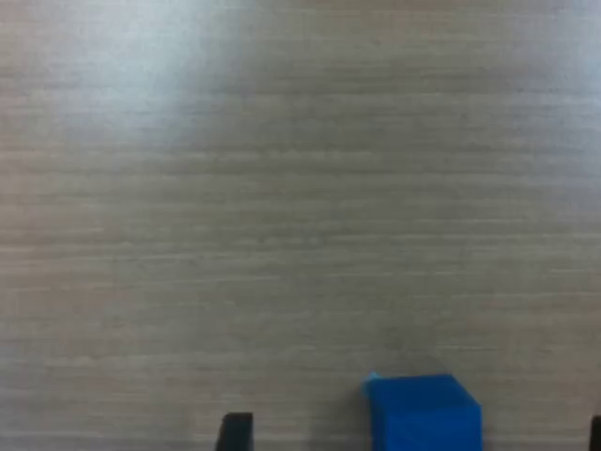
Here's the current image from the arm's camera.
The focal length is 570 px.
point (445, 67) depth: 17.2cm.
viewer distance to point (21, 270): 17.0cm.
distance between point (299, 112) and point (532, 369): 10.5cm.
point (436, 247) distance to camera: 17.4cm.
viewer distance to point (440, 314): 17.4cm.
